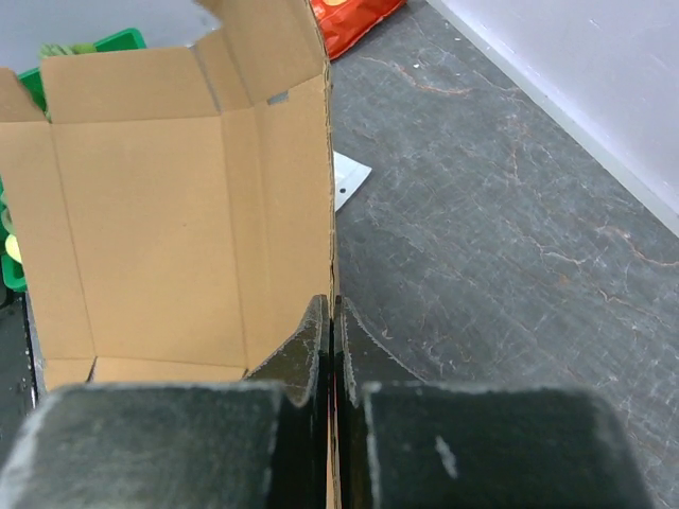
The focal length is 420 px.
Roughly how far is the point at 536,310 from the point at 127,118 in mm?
403

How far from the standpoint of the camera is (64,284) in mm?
235

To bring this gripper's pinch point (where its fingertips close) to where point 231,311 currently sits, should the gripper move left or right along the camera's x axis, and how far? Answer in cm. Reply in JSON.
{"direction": "left", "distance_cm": 5.5}

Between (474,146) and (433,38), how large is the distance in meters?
0.218

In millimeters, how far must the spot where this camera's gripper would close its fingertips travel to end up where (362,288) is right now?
315

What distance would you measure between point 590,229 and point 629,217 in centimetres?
4.7

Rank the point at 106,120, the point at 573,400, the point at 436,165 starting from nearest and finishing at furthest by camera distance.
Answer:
the point at 573,400, the point at 106,120, the point at 436,165

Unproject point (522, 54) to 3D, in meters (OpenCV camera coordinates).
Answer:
(0.257, -0.279, 0.571)

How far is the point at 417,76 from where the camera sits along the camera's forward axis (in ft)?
1.956

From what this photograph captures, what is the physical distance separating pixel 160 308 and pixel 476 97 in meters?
0.508

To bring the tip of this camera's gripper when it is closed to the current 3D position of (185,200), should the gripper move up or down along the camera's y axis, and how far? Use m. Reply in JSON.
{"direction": "up", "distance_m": 0.046}

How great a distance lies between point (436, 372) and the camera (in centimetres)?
41.3

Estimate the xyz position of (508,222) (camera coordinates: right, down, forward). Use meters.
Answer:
(0.197, -0.038, 0.476)

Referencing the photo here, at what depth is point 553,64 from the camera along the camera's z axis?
533mm

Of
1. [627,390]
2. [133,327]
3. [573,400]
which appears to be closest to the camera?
[573,400]

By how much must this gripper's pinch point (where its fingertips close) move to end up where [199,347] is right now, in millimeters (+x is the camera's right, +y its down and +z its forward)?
(-75, 33, 81)

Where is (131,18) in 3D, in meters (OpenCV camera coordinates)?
(-0.345, -0.395, 0.684)

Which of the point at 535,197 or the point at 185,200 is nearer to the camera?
the point at 185,200

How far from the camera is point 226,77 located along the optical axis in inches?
7.50

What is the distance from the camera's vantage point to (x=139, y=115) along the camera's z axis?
202 millimetres

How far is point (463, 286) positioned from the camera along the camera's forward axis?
0.450 metres

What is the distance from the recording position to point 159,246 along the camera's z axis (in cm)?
22.1

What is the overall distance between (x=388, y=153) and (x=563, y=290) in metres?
0.264

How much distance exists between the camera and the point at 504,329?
0.424 metres

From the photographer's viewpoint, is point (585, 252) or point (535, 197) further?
point (535, 197)

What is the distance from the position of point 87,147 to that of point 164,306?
0.091 m

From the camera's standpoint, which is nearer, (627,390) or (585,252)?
(627,390)
